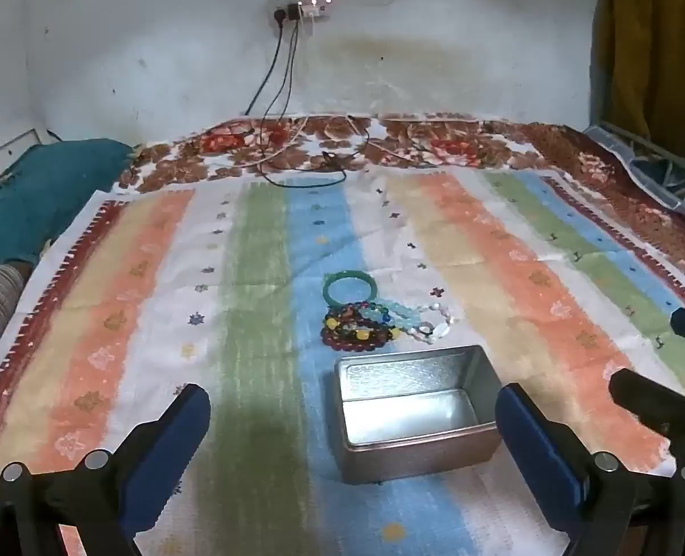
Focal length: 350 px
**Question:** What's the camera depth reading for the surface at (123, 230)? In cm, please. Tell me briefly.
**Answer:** Roughly 63.9 cm.

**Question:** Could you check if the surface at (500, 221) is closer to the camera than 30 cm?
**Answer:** No

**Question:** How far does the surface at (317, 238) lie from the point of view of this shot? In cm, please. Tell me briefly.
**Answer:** Its depth is about 59.8 cm.

